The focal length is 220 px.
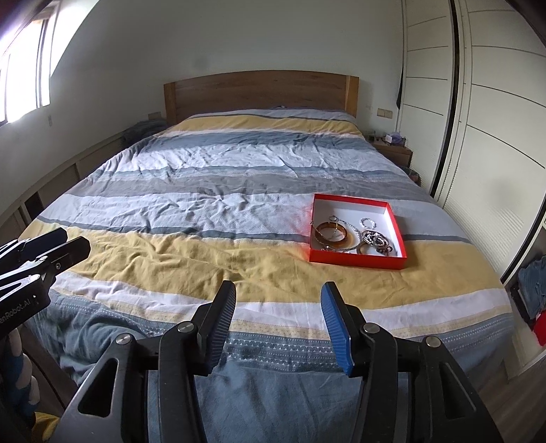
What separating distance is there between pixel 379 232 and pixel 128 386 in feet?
1.769

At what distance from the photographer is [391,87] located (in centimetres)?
161.4

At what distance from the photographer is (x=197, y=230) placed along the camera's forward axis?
0.499 meters

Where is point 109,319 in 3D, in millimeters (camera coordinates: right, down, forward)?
(-279, 162, 261)

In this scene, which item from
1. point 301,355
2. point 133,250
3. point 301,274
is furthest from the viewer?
point 133,250

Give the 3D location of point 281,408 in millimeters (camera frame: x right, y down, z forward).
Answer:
(9, 216, 182)

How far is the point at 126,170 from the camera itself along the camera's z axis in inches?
35.45

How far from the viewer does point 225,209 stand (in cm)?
57.1

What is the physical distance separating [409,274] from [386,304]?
0.342ft

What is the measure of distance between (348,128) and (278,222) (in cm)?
130.6

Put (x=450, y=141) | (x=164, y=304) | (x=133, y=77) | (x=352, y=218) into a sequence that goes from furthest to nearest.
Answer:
1. (x=133, y=77)
2. (x=450, y=141)
3. (x=352, y=218)
4. (x=164, y=304)

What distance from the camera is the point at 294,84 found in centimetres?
166.2

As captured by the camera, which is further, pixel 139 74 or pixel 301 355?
pixel 139 74

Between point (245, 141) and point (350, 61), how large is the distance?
140.3cm

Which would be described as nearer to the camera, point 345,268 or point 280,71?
point 345,268

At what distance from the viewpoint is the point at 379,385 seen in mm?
44

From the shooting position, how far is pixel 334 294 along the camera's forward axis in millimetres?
100

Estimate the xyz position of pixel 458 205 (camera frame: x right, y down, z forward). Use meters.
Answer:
(1.235, -0.124, 1.047)

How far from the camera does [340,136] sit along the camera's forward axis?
1365mm

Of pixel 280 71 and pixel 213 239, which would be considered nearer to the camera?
pixel 213 239

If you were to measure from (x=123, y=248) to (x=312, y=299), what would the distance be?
0.437 metres

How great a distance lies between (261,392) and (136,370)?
219mm

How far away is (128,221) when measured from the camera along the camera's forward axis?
20.70 inches
